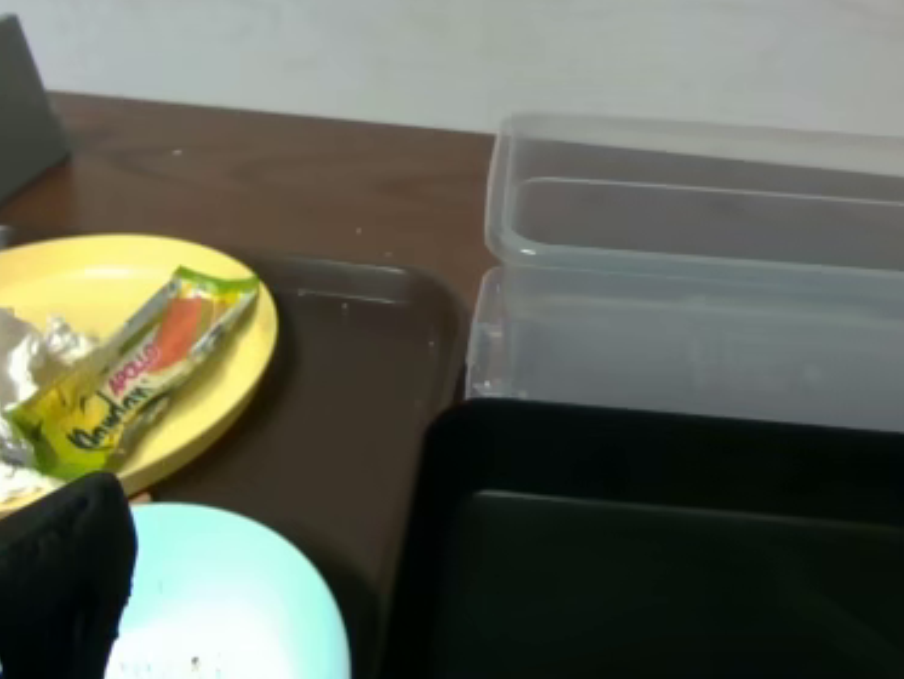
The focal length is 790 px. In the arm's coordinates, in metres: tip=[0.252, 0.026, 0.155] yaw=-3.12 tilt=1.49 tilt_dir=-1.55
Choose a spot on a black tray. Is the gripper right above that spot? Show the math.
Black tray: pixel (706, 525)
Where the gripper would land: below the picture
Offset right in the picture ≈ 0.082 m
Offset up in the picture ≈ 0.147 m
Picture right, in the arm's axes = (cos(yaw), sin(yaw)) = (cos(-3.12), sin(-3.12)) = (-1.000, -0.022)
Picture up, in the arm's axes = (-sin(yaw), cos(yaw)) = (0.022, -1.000)
Move = offset right × picture right + offset up × picture up = 0.082 × (-1.000, -0.022) + 0.147 × (0.022, -1.000) = (-0.079, -0.149) m
Target = tip + move = (0.252, 0.026) + (-0.079, -0.149) = (0.173, -0.123) m
Distance to move = √((-0.079)² + (-0.149)²) = 0.169 m
Lined up (within 0.02 m)? 0.169 ≥ 0.02, so no
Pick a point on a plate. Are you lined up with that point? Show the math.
Plate: pixel (199, 413)
Where the gripper would land: below the picture
Offset right in the picture ≈ -0.123 m
Offset up in the picture ≈ 0.185 m
Picture right, in the arm's axes = (cos(yaw), sin(yaw)) = (cos(-3.12), sin(-3.12)) = (-1.000, -0.022)
Picture up, in the arm's axes = (-sin(yaw), cos(yaw)) = (0.022, -1.000)
Move = offset right × picture right + offset up × picture up = -0.123 × (-1.000, -0.022) + 0.185 × (0.022, -1.000) = (0.127, -0.182) m
Target = tip + move = (0.252, 0.026) + (0.127, -0.182) = (0.379, -0.156) m
Distance to move = √(0.127² + (-0.182)²) = 0.222 m
Lined up (within 0.02 m)? 0.222 ≥ 0.02, so no
